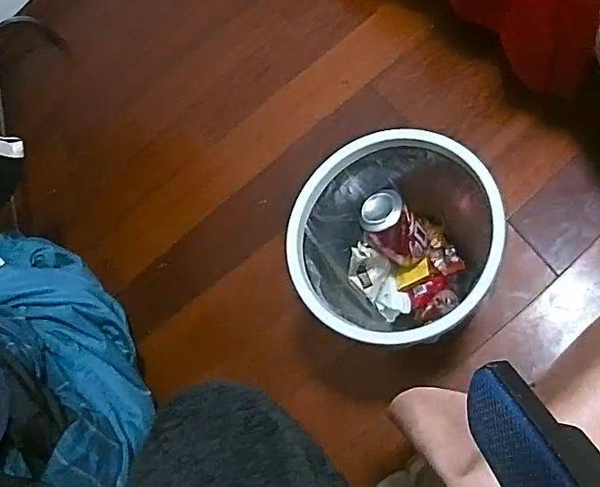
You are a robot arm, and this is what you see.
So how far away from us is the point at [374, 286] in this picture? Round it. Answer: The distance between the lens and the point at [374, 286] is 79 cm.
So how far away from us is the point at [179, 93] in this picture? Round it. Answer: The distance between the lens and the point at [179, 93] is 115 cm.
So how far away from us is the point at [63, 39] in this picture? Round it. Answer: The distance between the lens and the point at [63, 39] is 138 cm.
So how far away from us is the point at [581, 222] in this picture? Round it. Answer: The distance between the lens and the point at [581, 222] is 79 cm.
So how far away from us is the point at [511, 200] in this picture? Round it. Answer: The distance between the lens and the point at [511, 200] is 84 cm.
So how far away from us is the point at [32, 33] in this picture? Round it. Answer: The distance between the lens and the point at [32, 33] is 144 cm.
